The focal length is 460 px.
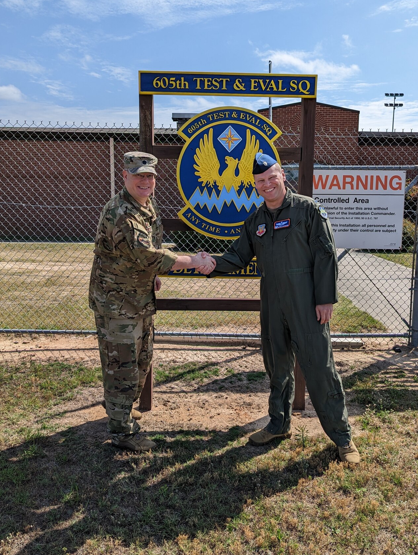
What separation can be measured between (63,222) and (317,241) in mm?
17901

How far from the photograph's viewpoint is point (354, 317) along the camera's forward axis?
687 centimetres

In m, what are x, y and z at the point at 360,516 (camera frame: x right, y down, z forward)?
(0.87, 1.37, 2.65)

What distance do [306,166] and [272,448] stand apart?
228 cm

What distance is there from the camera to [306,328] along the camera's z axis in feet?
10.2

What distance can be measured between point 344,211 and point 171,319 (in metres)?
3.13

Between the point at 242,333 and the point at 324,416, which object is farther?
the point at 242,333

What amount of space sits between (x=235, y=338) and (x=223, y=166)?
264 cm

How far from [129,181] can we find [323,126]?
19712 mm

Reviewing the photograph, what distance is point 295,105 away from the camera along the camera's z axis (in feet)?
68.8

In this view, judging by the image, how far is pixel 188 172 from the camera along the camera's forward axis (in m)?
3.86

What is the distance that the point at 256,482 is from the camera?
2996 millimetres

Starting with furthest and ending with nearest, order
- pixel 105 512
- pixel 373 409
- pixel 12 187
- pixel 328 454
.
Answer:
1. pixel 12 187
2. pixel 373 409
3. pixel 328 454
4. pixel 105 512

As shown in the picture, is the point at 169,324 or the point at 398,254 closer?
the point at 169,324

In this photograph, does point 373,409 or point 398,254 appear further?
point 398,254

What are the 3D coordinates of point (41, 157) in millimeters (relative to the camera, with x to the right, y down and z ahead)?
(-7189, -5170, 19811)

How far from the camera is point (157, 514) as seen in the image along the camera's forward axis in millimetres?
2722

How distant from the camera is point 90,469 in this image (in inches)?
125

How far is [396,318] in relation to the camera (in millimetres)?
6951

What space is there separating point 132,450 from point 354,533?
1.60 metres

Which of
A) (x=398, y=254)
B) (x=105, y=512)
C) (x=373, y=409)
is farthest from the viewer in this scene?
(x=398, y=254)

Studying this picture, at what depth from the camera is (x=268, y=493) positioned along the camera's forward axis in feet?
9.48

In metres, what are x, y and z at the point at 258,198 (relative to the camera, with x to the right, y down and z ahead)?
(0.42, -0.68, 3.89)
